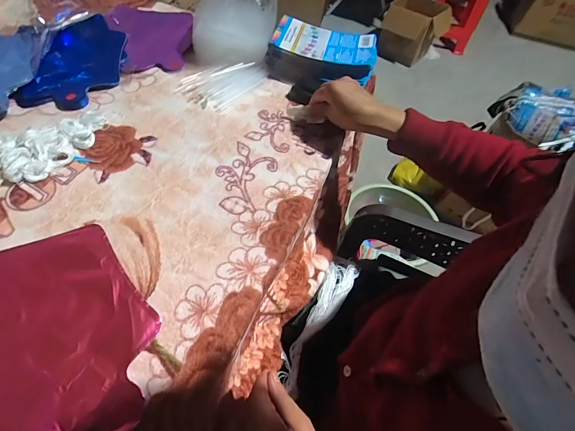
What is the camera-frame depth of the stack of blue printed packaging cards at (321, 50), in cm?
61.0
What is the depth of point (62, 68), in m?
0.582
